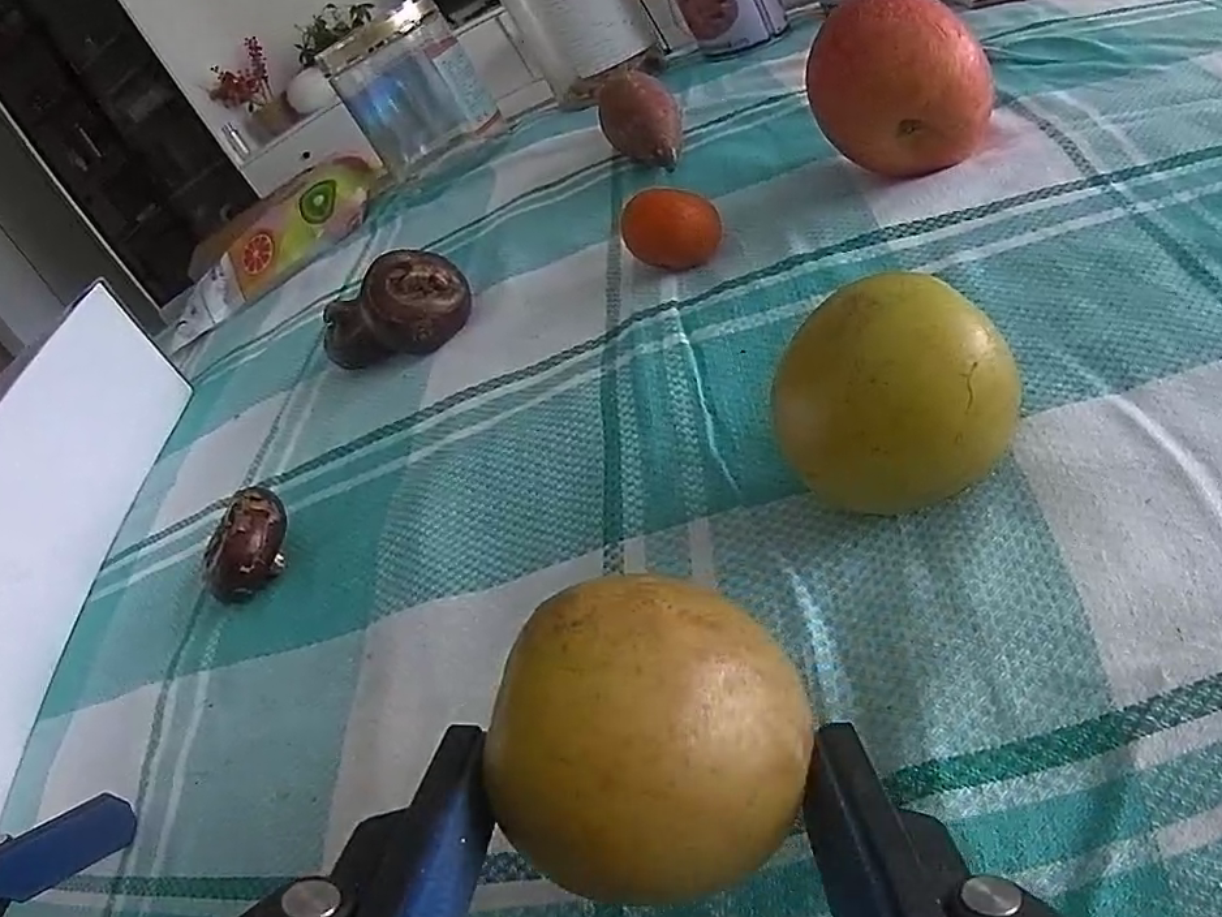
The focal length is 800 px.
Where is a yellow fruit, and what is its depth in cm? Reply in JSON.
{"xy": [650, 739], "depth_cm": 9.4}
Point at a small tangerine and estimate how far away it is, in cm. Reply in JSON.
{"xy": [670, 227], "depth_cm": 25.9}
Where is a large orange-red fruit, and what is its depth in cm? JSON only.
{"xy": [902, 81], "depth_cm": 21.9}
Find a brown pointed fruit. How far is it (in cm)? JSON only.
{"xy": [641, 116], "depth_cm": 33.8}
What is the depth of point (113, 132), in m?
2.410
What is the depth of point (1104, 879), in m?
0.104
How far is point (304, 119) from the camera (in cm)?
251.7
